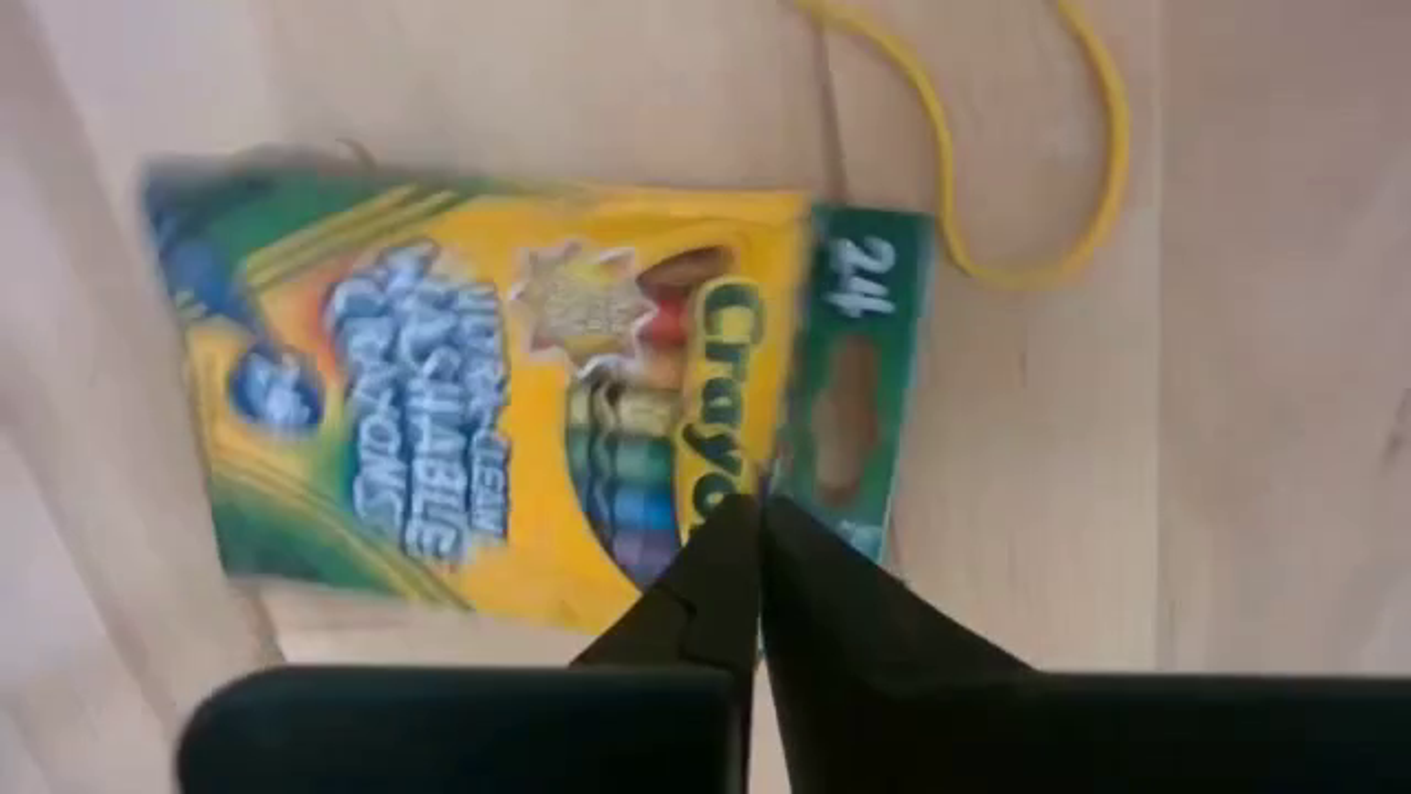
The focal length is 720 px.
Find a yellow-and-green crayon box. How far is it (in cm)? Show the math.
Pixel: (488, 351)
Opposite edges: (191, 384), (776, 416)
Size in pixels = sqrt((776 - 191)^2 + (416 - 384)^2) = 586 px
Real size ≈ 9.7 cm
Distance = focal length * real size / size in pixels = 720 * 9.7 / 586 = 11.9 cm
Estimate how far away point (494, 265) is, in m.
0.109
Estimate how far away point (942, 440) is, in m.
0.124
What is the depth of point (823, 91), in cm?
10.9
